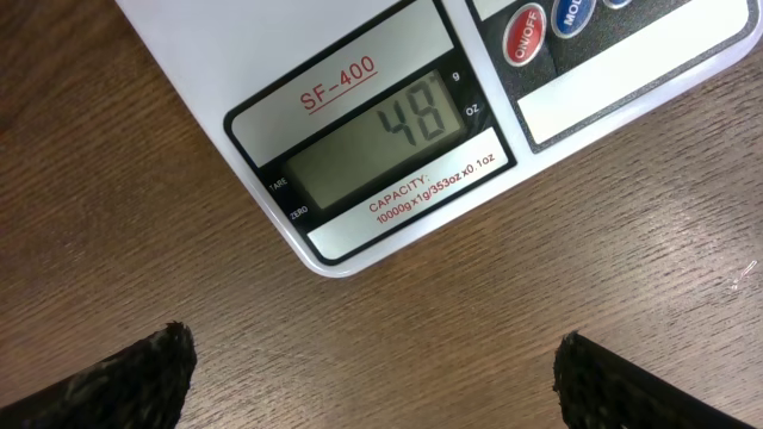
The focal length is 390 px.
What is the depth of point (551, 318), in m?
0.146
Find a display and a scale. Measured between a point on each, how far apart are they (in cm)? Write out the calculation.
Display: at (411, 123), depth ≈ 11.1 cm
Scale: at (377, 130), depth ≈ 11.1 cm
Offset in the image plane ≈ 1.0 cm
Depth offset = 11.1 - 11.1 = 0.0 cm
Distance = √(offset in the image plane² + depth offset²) = √(1.0² + 0.0²) = 1.0 cm
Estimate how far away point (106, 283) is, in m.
0.145
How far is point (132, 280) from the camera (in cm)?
14.4
